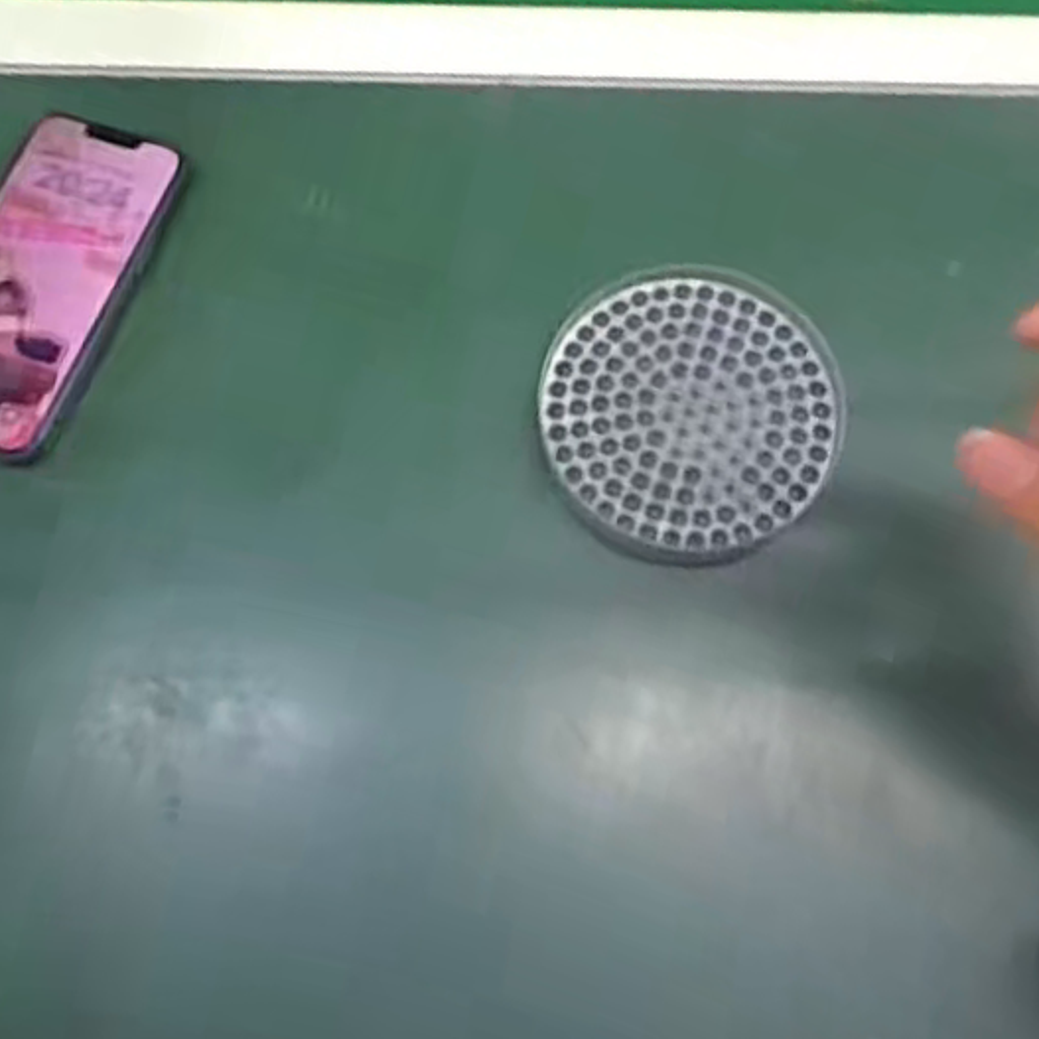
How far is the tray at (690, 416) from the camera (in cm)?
46.0
